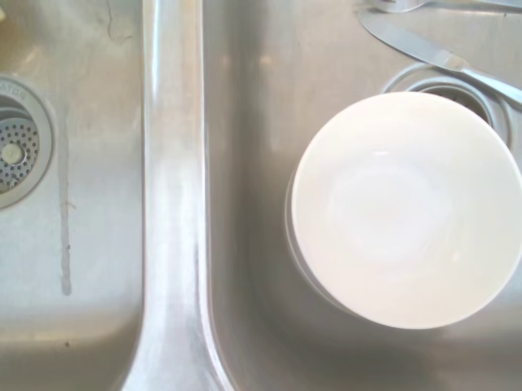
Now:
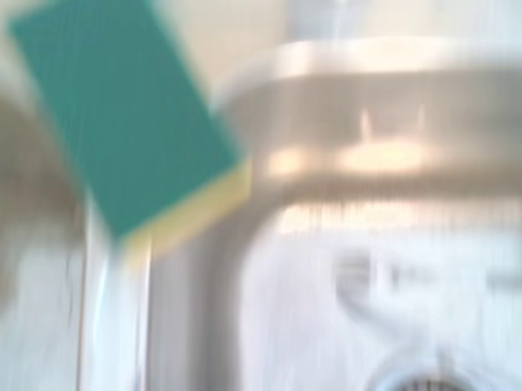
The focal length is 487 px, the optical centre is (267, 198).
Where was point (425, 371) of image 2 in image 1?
[439, 85]
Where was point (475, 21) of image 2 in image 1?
out of view
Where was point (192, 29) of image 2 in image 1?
out of view
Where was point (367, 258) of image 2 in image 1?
out of view
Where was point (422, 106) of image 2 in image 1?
out of view
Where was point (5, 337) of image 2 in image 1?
[53, 52]
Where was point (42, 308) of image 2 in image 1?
[85, 26]
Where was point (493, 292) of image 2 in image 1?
[507, 15]
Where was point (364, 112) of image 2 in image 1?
out of view
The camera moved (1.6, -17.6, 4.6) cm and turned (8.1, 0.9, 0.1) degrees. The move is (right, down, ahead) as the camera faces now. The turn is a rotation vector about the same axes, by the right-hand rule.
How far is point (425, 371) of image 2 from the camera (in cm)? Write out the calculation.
Match in image 1: (439, 85)
Lens distortion: small
With the camera's turn undone = (439, 85) rotated by (-8.1, -0.9, -0.1) degrees = (427, 156)
Disparity in y = 156 − 371 = -215 px
Pixels from centre = 156 − 198 = -42 px
Depth = (focal length × move down − pixels from centre × move ahead) / disparity = (487 × (-17.6) − (-42) × 4.6) / (-215) = (-8571.2 − (-193.2)) / (-215) = -8378 / (-215) = 39.0 cm
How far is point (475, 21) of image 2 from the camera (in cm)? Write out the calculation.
Match in image 1: out of view, so can't triangulate
Estimated depth ≈ 45.3 cm
